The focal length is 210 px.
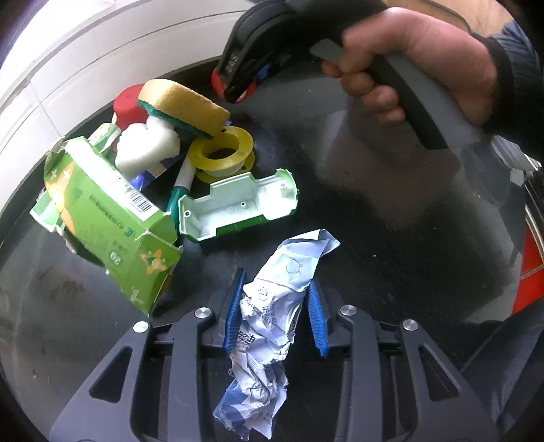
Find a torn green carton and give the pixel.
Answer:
[102, 218]

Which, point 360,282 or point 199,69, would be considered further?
point 199,69

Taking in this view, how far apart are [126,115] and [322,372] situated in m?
0.287

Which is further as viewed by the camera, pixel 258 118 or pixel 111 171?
pixel 258 118

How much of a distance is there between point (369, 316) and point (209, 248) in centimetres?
11.1

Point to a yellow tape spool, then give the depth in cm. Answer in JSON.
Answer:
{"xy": [221, 146], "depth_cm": 17.6}

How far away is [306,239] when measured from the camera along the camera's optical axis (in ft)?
0.379

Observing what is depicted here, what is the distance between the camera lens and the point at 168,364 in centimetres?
10.0

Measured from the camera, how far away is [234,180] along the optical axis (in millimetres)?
131

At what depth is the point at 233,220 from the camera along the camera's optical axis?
0.133m

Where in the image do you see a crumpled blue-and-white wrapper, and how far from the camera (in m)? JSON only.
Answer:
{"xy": [272, 306], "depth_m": 0.089}

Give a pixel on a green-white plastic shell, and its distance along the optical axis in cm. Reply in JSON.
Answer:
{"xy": [238, 207], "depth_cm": 13.5}

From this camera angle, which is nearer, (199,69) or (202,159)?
(202,159)

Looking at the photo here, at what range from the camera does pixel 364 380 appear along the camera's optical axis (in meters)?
0.041

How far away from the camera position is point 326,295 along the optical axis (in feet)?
0.293

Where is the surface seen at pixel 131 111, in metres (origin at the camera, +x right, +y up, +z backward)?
(-0.151, 0.116, -0.162)

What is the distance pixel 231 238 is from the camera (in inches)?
5.75

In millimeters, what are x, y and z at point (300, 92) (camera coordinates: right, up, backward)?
(37, 173, -244)

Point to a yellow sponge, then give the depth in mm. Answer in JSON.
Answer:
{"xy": [184, 105], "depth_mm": 116}

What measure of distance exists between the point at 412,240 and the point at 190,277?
0.576 ft

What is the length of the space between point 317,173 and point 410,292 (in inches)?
4.93

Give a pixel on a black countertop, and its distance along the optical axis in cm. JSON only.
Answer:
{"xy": [340, 211], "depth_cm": 15.8}

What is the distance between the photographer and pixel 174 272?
0.132 m
